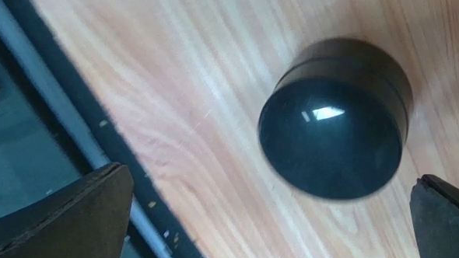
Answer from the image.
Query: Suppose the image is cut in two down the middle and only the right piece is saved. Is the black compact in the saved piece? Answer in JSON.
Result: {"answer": "yes"}
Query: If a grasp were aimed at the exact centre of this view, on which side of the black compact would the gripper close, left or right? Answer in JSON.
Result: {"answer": "left"}
